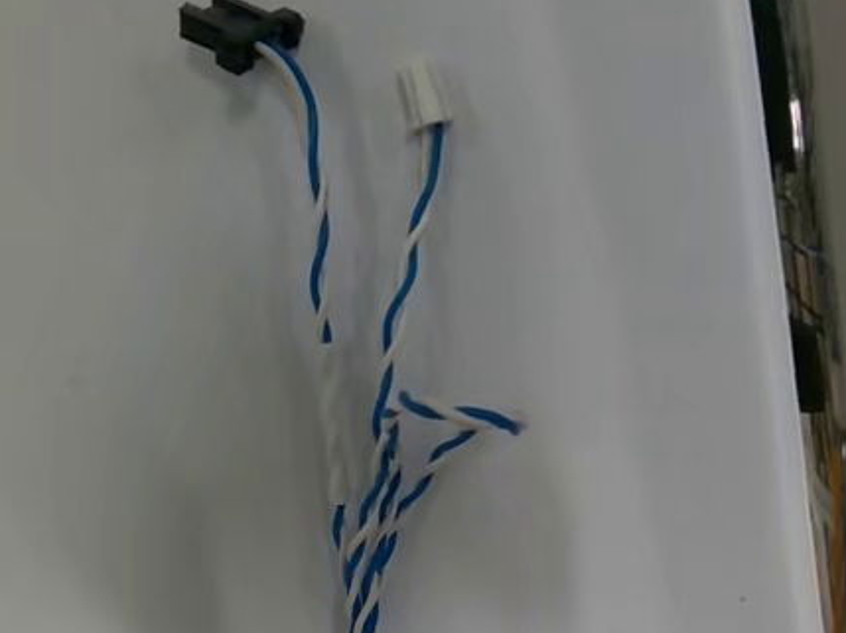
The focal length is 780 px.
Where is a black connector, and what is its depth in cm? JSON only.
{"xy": [239, 28], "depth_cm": 9.2}
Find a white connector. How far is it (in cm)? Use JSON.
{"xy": [421, 95], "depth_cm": 10.0}
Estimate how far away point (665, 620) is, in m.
0.125
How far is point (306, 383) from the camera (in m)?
0.109
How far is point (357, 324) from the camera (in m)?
0.107
